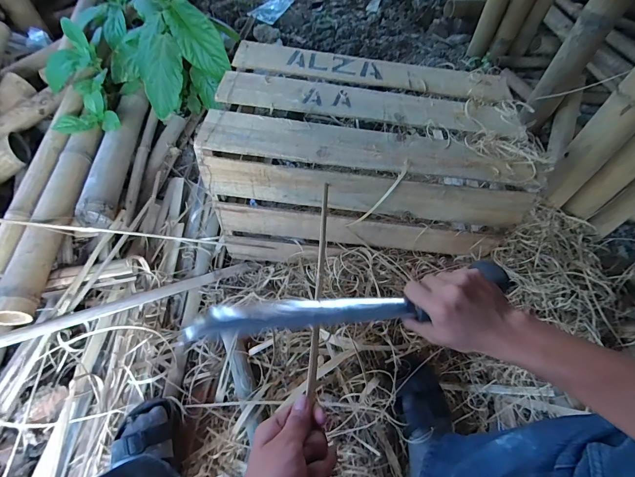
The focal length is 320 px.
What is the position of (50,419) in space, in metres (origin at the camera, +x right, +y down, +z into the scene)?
(-0.526, 0.356, 0.621)

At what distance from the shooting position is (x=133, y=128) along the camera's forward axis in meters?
0.899

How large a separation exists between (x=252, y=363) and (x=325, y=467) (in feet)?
1.367

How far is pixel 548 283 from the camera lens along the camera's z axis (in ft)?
2.231

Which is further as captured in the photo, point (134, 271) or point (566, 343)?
point (134, 271)

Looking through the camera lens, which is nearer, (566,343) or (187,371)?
(566,343)

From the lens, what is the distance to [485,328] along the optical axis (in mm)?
334

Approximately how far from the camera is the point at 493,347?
333mm

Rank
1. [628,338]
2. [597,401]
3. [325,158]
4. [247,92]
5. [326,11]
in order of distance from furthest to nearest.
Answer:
[326,11]
[628,338]
[247,92]
[325,158]
[597,401]

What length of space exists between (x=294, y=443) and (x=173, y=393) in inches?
19.74

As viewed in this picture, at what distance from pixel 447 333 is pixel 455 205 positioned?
284mm

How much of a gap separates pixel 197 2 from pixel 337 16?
65.6cm

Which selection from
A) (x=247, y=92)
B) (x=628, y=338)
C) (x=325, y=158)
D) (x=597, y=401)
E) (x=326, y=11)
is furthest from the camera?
(x=326, y=11)

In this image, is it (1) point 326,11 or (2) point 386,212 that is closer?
(2) point 386,212

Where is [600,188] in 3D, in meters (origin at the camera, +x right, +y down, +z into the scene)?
(0.712, -0.126, 0.793)

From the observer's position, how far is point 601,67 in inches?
41.29

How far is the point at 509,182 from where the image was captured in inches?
20.53

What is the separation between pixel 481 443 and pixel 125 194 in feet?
3.018

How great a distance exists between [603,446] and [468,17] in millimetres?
1776

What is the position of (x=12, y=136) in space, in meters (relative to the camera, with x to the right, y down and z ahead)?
(-0.806, -0.270, 0.835)

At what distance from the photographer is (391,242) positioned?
67.9cm

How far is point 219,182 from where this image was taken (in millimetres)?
571

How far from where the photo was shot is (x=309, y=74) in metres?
0.648
